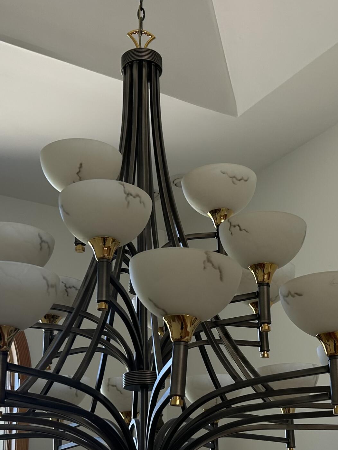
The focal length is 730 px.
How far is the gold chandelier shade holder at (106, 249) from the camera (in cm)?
148.8
